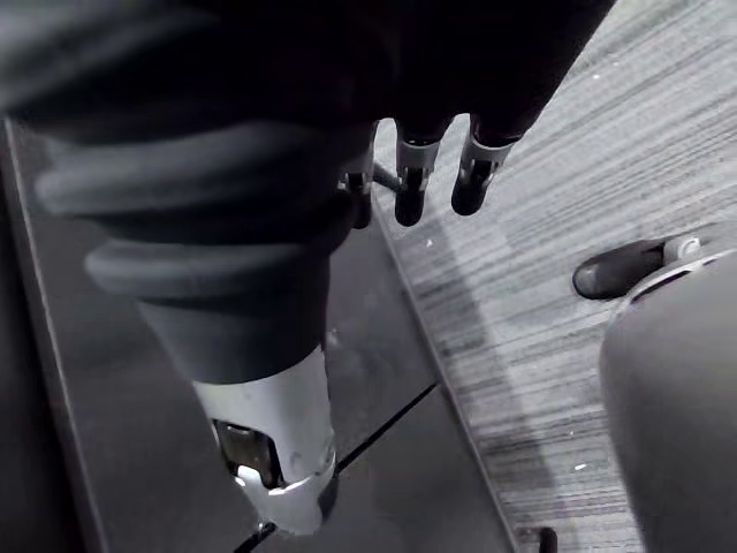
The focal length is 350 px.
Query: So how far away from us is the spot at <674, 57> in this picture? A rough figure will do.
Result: 46 centimetres
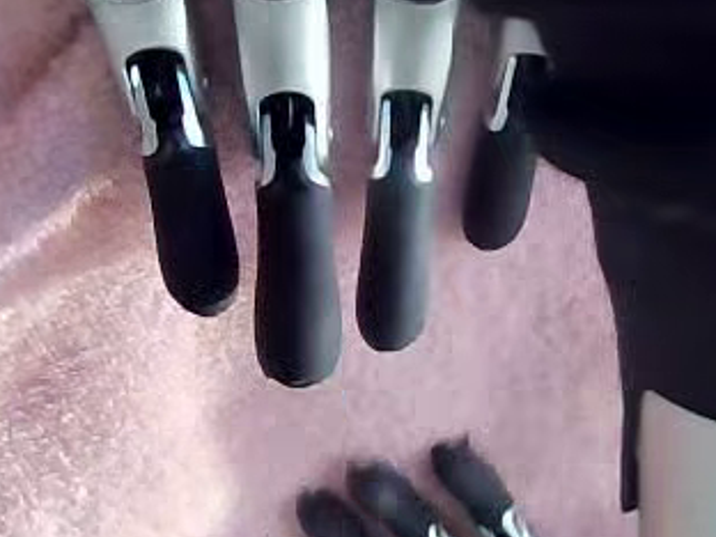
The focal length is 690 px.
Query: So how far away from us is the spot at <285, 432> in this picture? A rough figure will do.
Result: 19 centimetres
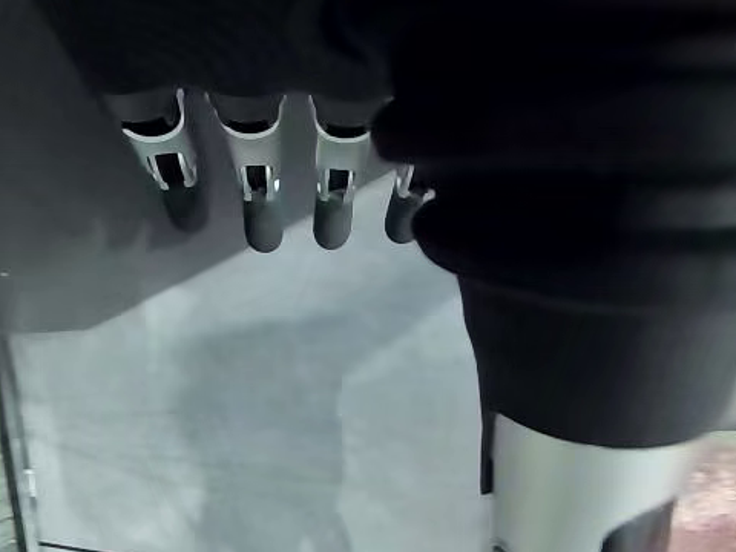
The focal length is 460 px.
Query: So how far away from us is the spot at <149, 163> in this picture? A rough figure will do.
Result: 13 centimetres
